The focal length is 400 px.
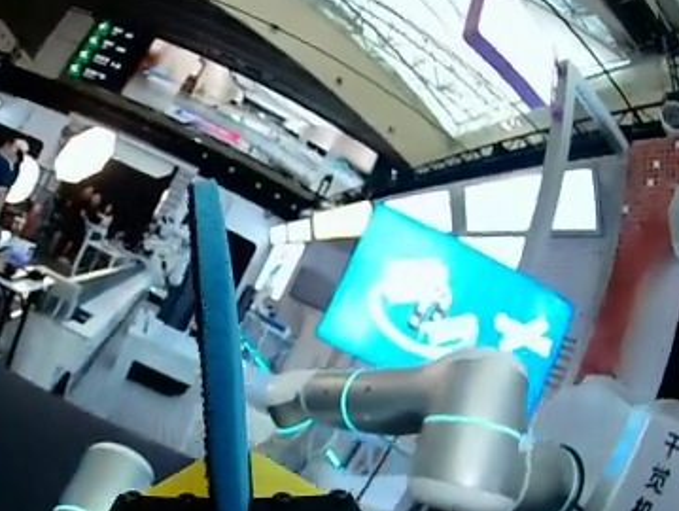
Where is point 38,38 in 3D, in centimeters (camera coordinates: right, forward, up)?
(-453.9, 448.8, 383.7)

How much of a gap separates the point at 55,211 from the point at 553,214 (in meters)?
6.002

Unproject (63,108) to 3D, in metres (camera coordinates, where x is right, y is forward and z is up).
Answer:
(-4.144, 4.926, 2.505)

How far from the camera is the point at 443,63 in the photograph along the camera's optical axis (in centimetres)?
486.0

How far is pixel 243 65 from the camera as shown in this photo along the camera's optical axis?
220.90 inches

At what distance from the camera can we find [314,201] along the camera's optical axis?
650.9 cm

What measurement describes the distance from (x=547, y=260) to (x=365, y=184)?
162.60 inches

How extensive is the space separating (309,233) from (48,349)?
4.560 meters

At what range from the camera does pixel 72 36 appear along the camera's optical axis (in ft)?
15.697

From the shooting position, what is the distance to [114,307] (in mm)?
3176

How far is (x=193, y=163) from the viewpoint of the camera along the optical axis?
6005 mm

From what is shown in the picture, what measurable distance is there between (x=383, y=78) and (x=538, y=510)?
615.6 cm

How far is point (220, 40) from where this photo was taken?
5.336m

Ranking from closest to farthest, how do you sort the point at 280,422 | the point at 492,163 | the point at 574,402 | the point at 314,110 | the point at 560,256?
the point at 574,402
the point at 280,422
the point at 560,256
the point at 492,163
the point at 314,110

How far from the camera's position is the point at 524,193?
330.1 centimetres

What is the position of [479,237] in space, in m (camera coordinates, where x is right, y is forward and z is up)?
(1.317, 3.584, 0.188)

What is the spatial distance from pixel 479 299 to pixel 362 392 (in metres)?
1.272

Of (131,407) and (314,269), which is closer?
(131,407)

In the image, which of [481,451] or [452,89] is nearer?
[481,451]

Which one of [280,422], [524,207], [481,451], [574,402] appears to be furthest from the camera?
[524,207]

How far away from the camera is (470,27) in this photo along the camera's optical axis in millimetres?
1788

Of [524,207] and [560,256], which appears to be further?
[524,207]

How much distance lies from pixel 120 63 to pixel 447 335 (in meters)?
6.186
